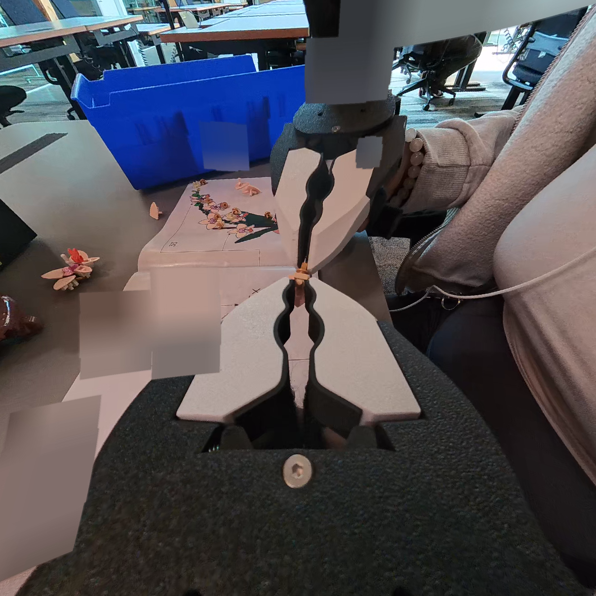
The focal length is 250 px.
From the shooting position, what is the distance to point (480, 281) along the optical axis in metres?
0.281

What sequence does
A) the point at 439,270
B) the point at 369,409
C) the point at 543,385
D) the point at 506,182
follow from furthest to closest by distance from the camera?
1. the point at 439,270
2. the point at 506,182
3. the point at 543,385
4. the point at 369,409

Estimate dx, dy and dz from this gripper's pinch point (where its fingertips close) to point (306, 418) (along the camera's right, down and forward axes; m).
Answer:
(0.005, 0.083, 0.010)

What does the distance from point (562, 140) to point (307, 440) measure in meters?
0.285

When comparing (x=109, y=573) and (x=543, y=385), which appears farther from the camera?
(x=543, y=385)

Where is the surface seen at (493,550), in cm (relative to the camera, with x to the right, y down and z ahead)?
(3.1, 4.0, 4.0)

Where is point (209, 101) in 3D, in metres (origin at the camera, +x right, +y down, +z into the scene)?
(-0.108, -0.241, 0.306)

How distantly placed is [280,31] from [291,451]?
180.0 cm

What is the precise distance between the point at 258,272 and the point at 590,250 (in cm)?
22.7

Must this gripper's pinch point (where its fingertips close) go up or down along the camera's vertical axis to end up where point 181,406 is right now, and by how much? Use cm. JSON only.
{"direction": "down", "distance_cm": 3.8}

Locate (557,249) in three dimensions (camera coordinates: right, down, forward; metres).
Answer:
(0.166, -0.031, 0.161)

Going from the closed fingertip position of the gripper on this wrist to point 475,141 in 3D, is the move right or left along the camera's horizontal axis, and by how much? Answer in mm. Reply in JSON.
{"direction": "right", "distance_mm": 167}

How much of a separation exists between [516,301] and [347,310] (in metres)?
0.169

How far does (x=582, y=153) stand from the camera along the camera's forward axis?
19.3 cm

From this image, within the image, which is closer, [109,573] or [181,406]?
[109,573]

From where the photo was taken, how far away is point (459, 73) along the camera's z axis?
286.1cm

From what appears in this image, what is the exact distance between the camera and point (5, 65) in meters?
1.539

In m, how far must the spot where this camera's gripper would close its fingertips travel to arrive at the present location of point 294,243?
0.023

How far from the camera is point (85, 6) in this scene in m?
4.016

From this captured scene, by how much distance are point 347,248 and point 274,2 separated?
11.604 feet

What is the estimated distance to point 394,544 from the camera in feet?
0.134

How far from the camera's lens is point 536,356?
18.2 cm

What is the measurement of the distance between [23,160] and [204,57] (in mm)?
1521

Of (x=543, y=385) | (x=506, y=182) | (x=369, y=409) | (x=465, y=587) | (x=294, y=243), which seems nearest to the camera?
(x=465, y=587)

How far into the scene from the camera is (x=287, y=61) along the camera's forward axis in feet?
4.831

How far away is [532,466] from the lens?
0.178 meters
